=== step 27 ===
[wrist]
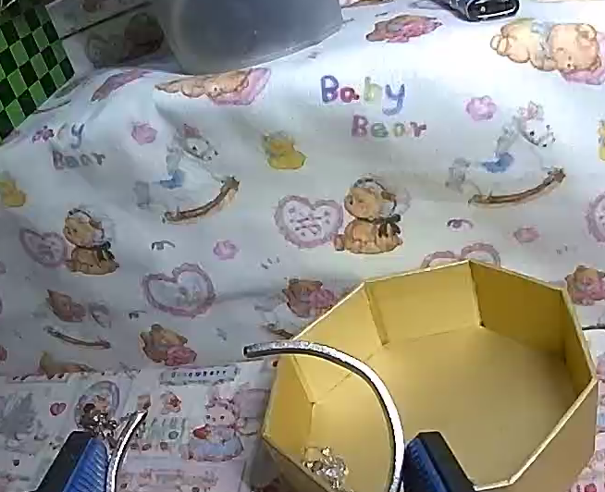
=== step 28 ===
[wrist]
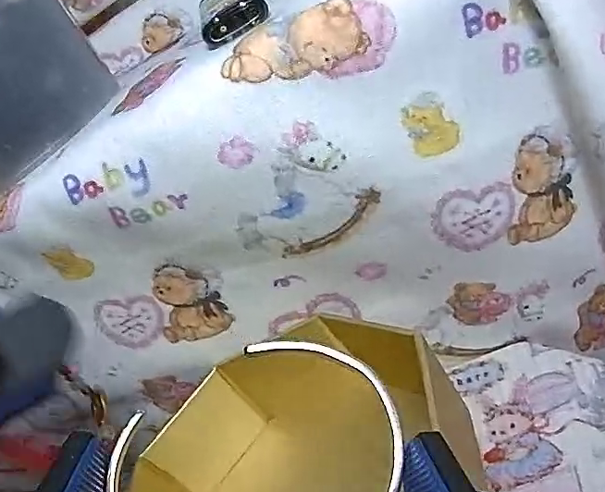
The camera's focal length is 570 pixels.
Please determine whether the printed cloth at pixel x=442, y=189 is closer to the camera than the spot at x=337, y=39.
Nope
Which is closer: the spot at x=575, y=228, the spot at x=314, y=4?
The spot at x=314, y=4
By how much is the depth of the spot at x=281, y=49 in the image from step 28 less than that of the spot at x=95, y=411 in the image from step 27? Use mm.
129 millimeters
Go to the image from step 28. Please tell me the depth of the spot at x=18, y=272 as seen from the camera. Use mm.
195 millimeters
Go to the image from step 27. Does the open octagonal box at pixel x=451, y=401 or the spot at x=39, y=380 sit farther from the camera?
The spot at x=39, y=380
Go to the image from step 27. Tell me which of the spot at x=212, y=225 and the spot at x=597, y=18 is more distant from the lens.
The spot at x=212, y=225
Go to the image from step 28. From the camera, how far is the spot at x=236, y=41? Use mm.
161 millimeters
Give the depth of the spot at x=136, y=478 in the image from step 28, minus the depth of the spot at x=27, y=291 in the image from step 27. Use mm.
-90 millimeters
